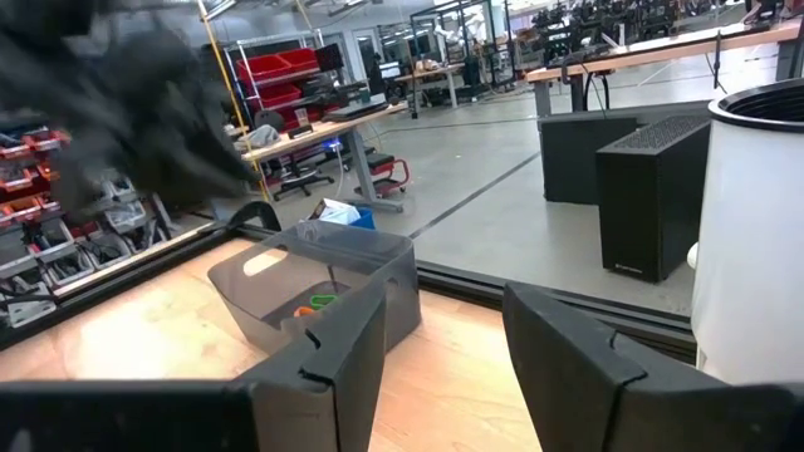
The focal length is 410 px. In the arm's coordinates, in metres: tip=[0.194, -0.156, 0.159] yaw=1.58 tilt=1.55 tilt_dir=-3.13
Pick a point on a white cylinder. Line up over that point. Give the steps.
White cylinder: at (749, 274)
Where the gripper would land: below the image
Gap right in the image ≈ 0.094 m
Gap up in the image ≈ 0.017 m
Image right, in the arm's axes = (cos(yaw), sin(yaw)) = (cos(1.58), sin(1.58)) = (-0.009, 1.000)
Image up, in the arm's axes = (-sin(yaw), cos(yaw)) = (-1.000, -0.009)
Move = gap right × image right + gap up × image up = 0.094 × (-0.009, 1.000) + 0.017 × (-1.000, -0.009) = (-0.018, 0.094) m
Goal = tip + move = (0.194, -0.156) + (-0.018, 0.094) = (0.176, -0.062) m
Length of the move = √((-0.018)² + 0.094²) = 0.096 m
Lined up to begin with (within 0.02 m)? 0.096 ≥ 0.02, so no
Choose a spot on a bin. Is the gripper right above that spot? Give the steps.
Bin: at (328, 264)
Where the gripper would land: below the image
Gap right in the image ≈ -0.144 m
Gap up in the image ≈ 0.360 m
Image right, in the arm's axes = (cos(yaw), sin(yaw)) = (cos(1.58), sin(1.58)) = (-0.009, 1.000)
Image up, in the arm's axes = (-sin(yaw), cos(yaw)) = (-1.000, -0.009)
Move = gap right × image right + gap up × image up = -0.144 × (-0.009, 1.000) + 0.360 × (-1.000, -0.009) = (-0.359, -0.147) m
Goal = tip + move = (0.194, -0.156) + (-0.359, -0.147) = (-0.165, -0.303) m
Length of the move = √((-0.359)² + (-0.147)²) = 0.388 m
Lined up (within 0.02 m)? 0.388 ≥ 0.02, so no
